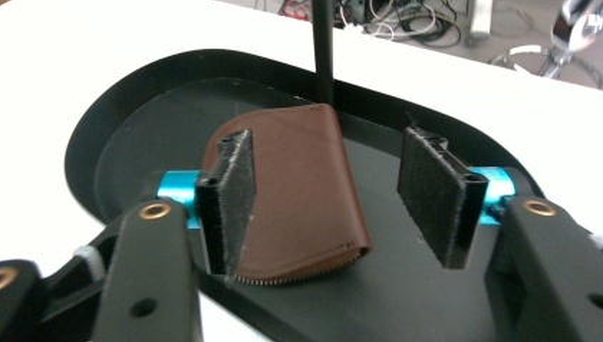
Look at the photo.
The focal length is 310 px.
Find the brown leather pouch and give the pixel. 300,186
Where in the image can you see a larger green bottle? no larger green bottle visible
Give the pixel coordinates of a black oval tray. 106,128
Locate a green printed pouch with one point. not in frame
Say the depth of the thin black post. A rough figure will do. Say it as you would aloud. eighteen centimetres
